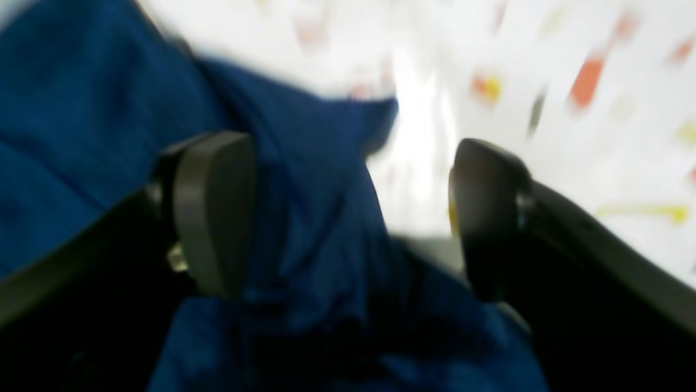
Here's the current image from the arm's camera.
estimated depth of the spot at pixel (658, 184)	0.133 m
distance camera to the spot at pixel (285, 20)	0.150 m
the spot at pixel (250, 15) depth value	0.151 m
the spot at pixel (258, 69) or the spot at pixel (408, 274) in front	the spot at pixel (408, 274)
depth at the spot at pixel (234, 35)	0.153 m
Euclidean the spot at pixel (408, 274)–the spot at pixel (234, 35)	0.116 m
